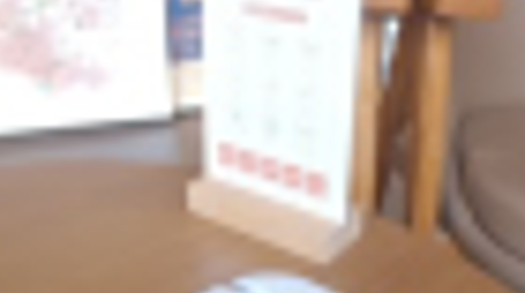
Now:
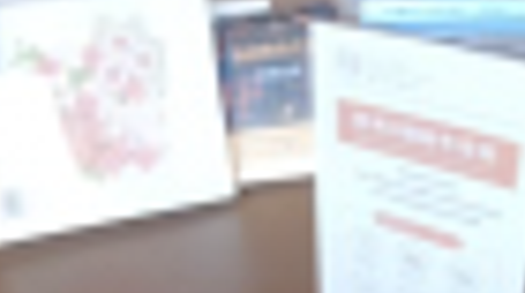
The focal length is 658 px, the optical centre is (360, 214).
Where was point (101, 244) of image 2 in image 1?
[46, 145]
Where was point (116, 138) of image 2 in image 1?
[70, 58]
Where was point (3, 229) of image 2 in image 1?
out of view
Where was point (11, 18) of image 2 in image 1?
out of view
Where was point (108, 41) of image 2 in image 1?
out of view
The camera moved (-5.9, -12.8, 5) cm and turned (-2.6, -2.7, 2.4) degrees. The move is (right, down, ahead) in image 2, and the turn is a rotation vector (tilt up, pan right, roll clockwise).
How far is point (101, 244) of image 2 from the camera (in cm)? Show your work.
In image 1: (46, 145)
Lens distortion: too large to triangulate
Depth ≈ 65.9 cm
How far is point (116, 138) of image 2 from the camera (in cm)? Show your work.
In image 1: (70, 58)
Lens distortion: too large to triangulate
Depth ≈ 69.6 cm
